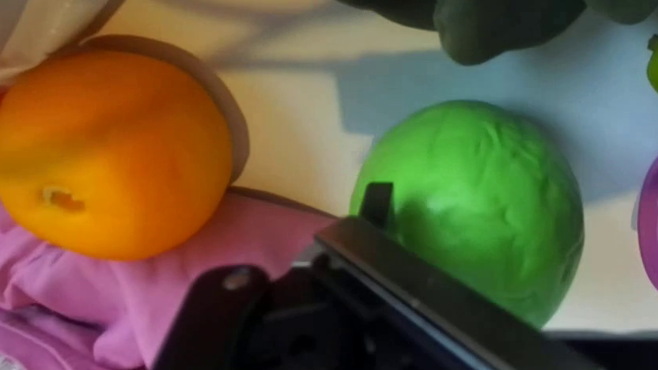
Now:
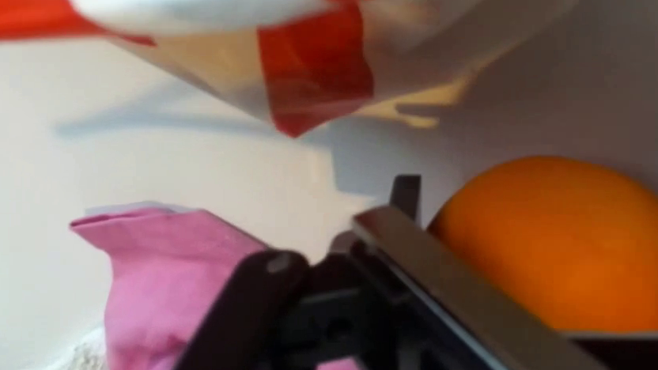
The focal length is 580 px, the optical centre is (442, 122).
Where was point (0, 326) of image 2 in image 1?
out of view
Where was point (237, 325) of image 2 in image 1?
on the gripper
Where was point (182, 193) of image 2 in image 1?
out of view
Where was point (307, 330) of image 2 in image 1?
on the gripper
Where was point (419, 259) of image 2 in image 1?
on the gripper
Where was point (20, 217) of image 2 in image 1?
out of view
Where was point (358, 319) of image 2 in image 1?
on the gripper
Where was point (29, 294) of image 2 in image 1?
out of view
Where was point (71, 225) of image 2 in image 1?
out of view
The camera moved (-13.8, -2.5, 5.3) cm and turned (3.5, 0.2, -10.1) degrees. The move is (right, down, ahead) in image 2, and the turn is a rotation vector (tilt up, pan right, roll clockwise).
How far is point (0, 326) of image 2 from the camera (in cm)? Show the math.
Same point in image 1: out of view, so can't triangulate
Depth by eye ~ 30.1 cm
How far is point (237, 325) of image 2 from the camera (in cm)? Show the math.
Same point in image 1: it moves with the camera, so can't triangulate
Depth by eye ~ 9.0 cm
